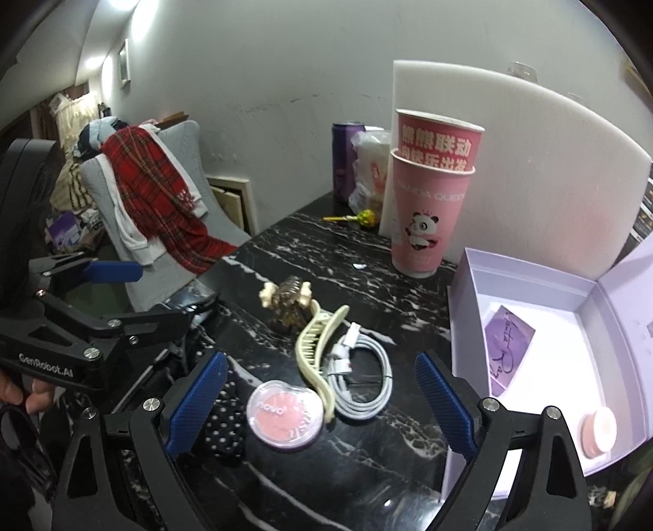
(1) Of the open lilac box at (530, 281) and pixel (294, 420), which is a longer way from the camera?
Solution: open lilac box at (530, 281)
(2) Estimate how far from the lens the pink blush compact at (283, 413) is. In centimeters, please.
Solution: 16.1
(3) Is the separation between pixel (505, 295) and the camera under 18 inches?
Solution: Yes
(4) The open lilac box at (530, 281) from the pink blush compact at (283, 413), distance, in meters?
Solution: 0.288
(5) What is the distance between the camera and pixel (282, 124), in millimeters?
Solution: 614
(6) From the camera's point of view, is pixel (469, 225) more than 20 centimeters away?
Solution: Yes
